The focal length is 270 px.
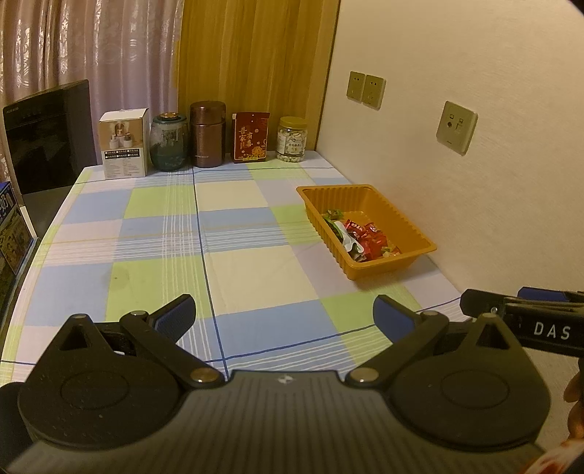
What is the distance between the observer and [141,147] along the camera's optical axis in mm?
669

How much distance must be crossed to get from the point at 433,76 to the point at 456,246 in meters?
0.374

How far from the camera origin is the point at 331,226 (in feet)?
1.742

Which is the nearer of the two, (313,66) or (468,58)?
(468,58)

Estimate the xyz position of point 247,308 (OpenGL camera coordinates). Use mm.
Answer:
(-57, -122, -416)

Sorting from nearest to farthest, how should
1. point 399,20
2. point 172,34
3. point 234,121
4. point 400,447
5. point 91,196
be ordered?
point 400,447
point 399,20
point 91,196
point 234,121
point 172,34

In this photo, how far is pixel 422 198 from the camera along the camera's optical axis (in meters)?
0.570

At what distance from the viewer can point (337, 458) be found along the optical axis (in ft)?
0.116

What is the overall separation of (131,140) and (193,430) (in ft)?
2.568

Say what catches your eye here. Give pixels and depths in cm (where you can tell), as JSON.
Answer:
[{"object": "black appliance", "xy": [47, 139]}, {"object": "glass jar", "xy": [170, 142]}, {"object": "brown canister", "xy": [208, 135], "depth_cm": 75.6}, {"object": "red box", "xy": [251, 137], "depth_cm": 81.1}, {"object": "white box", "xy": [124, 146], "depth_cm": 64.7}, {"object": "orange plastic tray", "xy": [409, 226], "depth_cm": 55.2}]

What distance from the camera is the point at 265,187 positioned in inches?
29.20

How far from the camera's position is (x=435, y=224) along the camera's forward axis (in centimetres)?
54.0

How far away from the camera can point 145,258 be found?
46.9 cm

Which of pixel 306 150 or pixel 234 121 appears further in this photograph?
pixel 306 150

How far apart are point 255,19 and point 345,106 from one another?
0.407 meters

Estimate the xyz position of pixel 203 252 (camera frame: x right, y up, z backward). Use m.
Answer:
(-0.154, -0.042, -0.507)

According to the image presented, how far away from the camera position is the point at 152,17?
1031mm

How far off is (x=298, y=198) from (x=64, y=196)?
0.904m
